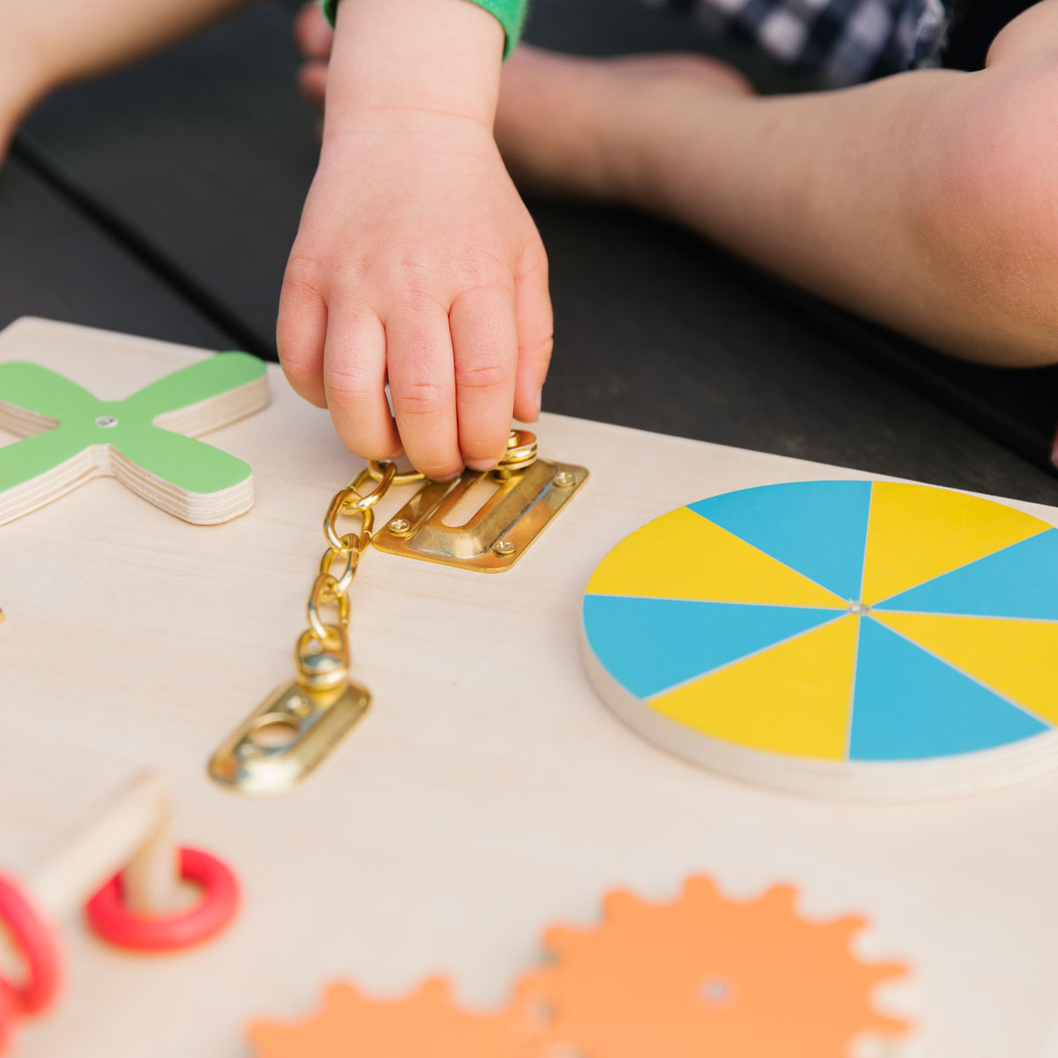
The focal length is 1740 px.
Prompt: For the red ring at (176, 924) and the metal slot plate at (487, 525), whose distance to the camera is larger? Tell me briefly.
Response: It's the metal slot plate.

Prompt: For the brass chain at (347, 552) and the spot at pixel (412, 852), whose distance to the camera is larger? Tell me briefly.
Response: It's the brass chain at (347, 552).

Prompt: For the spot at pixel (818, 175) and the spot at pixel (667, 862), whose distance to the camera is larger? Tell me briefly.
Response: It's the spot at pixel (818, 175).

